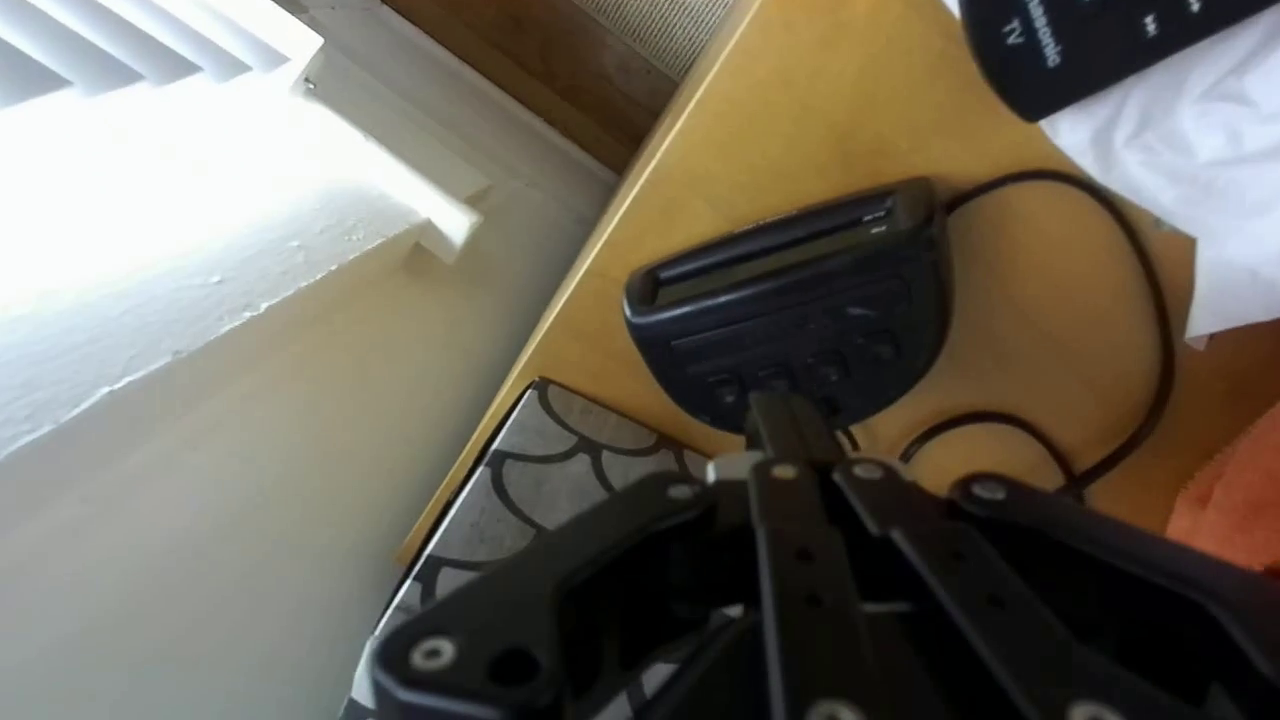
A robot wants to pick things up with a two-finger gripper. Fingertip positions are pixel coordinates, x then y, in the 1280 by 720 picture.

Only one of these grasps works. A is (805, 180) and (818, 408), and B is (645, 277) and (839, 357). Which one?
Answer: A

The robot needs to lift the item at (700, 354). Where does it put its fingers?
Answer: [[757, 198], [826, 414]]

